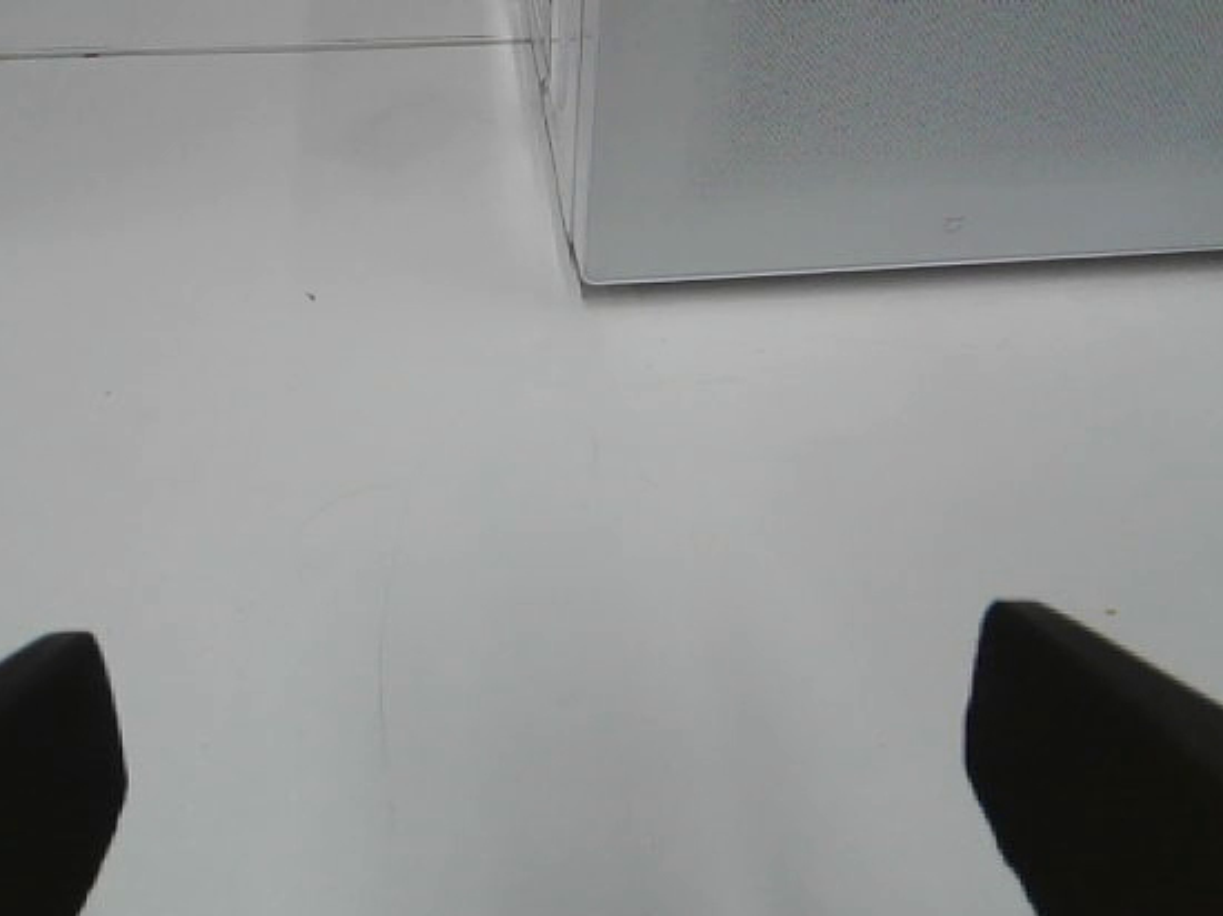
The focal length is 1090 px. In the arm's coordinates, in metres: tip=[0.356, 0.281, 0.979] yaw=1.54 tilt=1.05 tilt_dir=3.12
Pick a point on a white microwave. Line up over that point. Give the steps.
White microwave: pixel (737, 134)
Going straight down, the gripper lands: below the image
Gap right in the image ≈ 0.086 m
Gap up in the image ≈ 0.375 m
Image right, in the arm's axes = (cos(yaw), sin(yaw)) = (cos(1.54), sin(1.54)) = (0.031, 1.000)
Image up, in the arm's axes = (-sin(yaw), cos(yaw)) = (-1.000, 0.031)
Move = gap right × image right + gap up × image up = 0.086 × (0.031, 1.000) + 0.375 × (-1.000, 0.031) = (-0.372, 0.098) m
New position = tip + move = (0.356, 0.281) + (-0.372, 0.098) = (-0.016, 0.379) m
Distance to move = √((-0.372)² + 0.098²) = 0.385 m
Lined up to begin with (within 0.02 m)? 0.385 ≥ 0.02, so no
